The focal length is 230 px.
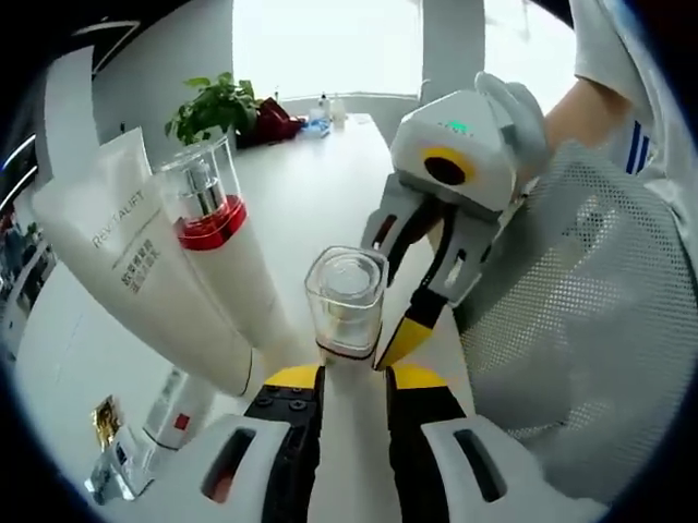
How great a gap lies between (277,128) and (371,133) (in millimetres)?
372

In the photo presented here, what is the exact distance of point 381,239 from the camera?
15.9cm

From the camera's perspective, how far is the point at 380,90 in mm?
1730

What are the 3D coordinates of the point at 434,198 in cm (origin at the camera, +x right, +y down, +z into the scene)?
(5.7, -4.4, 15.2)

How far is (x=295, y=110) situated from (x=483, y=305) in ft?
7.521

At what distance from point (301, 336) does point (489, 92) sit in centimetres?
23.0

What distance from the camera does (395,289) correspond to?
0.236 metres

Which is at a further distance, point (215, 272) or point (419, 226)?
point (419, 226)

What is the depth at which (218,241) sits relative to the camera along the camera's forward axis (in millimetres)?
100

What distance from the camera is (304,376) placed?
9.9 cm

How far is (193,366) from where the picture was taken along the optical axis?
0.088 meters

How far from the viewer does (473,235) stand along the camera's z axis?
0.450ft

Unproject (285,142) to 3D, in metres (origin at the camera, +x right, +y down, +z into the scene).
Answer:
(-0.253, -0.444, 0.751)

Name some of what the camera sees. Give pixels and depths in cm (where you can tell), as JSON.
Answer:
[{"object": "pump bottle", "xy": [347, 302]}, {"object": "desk", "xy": [295, 207], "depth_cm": 36.6}]

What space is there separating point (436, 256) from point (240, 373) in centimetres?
15.3

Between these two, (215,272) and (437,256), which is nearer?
(215,272)

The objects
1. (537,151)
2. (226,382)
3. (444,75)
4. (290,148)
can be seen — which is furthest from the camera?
(444,75)

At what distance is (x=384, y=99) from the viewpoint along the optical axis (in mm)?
1743
